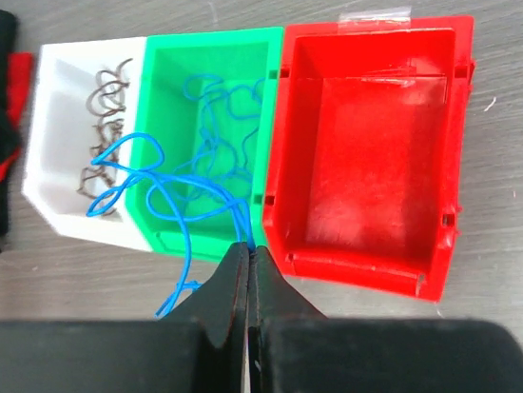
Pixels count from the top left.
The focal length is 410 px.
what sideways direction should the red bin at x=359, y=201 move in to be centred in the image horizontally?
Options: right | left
left
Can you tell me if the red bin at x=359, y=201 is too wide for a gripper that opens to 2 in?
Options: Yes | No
Yes
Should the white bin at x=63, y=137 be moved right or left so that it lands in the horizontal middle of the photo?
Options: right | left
right
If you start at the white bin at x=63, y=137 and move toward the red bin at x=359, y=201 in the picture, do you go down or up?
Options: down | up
down
